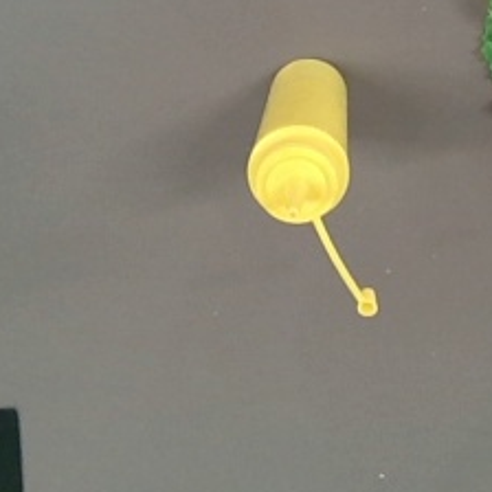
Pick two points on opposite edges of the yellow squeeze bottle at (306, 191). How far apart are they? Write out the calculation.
Actual size: about 4.2 cm
Endpoints: (256, 199), (347, 185)
Apparent size = sqrt((347 - 256)^2 + (199 - 185)^2) = 92 px
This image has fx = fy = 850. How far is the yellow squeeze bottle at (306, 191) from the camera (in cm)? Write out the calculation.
Distance = focal length * actual size / apparent size = 850 * 4.2 / 92 = 38.8 cm
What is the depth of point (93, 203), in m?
0.55
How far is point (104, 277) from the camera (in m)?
0.57
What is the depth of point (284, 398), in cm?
60.3
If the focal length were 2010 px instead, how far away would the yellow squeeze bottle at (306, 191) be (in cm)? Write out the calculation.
Distance = focal length * actual size / apparent size = 2010 * 4.2 / 92 = 91.8 cm
